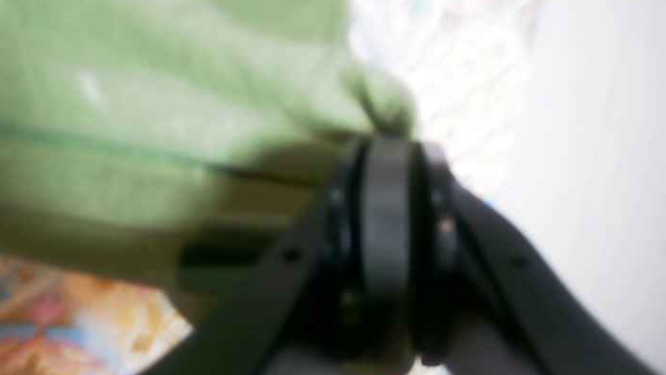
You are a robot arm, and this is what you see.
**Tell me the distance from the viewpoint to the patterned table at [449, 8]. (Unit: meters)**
0.283 meters

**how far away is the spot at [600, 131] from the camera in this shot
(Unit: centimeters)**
33.7 centimeters

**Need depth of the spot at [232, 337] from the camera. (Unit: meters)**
0.068 meters

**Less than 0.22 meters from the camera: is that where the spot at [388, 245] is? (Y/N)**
Y

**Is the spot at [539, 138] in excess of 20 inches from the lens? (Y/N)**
N

